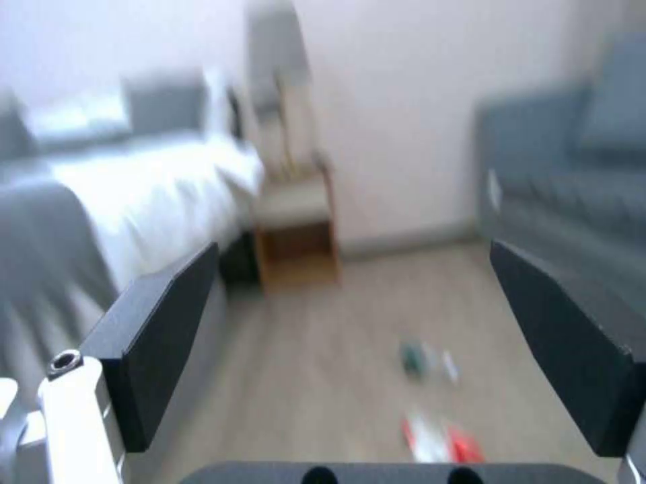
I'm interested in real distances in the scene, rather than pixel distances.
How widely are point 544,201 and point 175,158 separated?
1.248m

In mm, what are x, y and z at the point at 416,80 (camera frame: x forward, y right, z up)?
(1790, 496, 677)

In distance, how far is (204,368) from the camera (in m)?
1.117

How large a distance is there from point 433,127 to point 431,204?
326mm

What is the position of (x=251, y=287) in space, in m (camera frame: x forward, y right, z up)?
(1.739, -0.390, -0.165)

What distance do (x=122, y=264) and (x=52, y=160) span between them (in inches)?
50.27

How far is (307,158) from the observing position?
188.3 centimetres

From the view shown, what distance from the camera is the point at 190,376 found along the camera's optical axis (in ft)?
3.314

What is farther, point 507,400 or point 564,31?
point 564,31

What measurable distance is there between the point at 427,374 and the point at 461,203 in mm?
1187

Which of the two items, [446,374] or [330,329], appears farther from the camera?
[330,329]

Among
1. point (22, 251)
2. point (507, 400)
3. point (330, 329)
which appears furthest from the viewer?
point (330, 329)

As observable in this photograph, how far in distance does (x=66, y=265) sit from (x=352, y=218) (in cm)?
151.2

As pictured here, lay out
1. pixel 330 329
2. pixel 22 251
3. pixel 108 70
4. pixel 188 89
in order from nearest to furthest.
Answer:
pixel 22 251 → pixel 330 329 → pixel 188 89 → pixel 108 70

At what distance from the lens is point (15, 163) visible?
1464 millimetres

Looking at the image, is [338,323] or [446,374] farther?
[338,323]

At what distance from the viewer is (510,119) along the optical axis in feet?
5.405

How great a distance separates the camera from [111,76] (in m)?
1.799

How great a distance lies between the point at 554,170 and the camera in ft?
4.341

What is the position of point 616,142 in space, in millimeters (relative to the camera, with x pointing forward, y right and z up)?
(1273, 1138, 304)

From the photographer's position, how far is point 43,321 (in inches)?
19.80

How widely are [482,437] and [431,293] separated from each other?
2.233 ft

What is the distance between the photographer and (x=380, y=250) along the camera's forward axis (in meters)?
1.935
